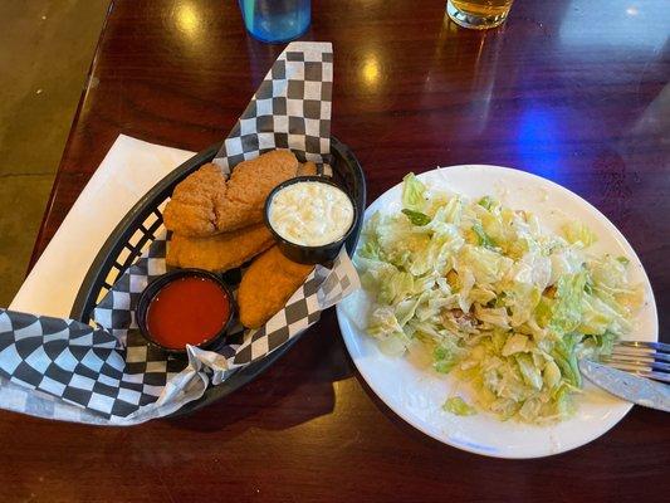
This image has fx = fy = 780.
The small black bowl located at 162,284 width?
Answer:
7.0 centimetres
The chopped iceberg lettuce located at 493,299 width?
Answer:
19.3 centimetres
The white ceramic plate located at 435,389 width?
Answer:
20.1 centimetres
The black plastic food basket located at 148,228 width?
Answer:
15.9 centimetres
